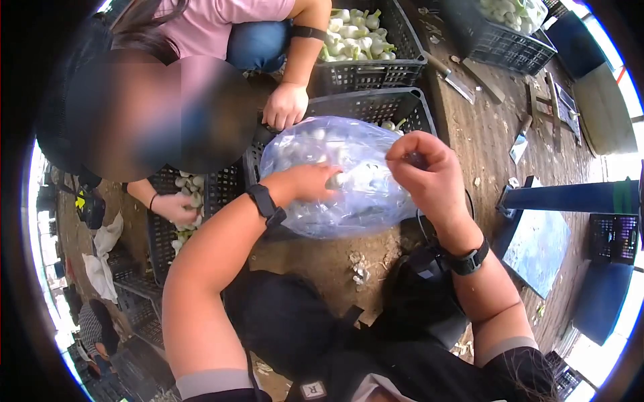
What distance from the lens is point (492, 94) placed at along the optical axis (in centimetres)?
52.8

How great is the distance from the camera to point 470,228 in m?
0.19

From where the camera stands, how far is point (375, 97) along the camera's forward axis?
16.97 inches

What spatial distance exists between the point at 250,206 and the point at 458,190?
25.4 centimetres

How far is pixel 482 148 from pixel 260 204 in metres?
0.65

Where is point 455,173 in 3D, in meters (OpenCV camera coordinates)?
(0.118, -0.033, 0.186)

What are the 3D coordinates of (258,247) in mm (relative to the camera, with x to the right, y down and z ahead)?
(-276, 143, 646)

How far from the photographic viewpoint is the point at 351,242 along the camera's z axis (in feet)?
2.15

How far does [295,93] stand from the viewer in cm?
38.3

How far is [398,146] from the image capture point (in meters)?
0.20

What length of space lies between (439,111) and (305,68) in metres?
0.44

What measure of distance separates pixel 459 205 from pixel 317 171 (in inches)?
10.37

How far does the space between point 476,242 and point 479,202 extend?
16.94 inches

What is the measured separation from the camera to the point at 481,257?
201 mm

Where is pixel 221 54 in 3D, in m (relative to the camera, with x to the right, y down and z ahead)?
(-0.248, -0.315, 0.287)

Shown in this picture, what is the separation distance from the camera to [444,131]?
1.831 feet

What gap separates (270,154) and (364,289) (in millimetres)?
527

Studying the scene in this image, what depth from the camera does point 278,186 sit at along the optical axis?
0.29 metres
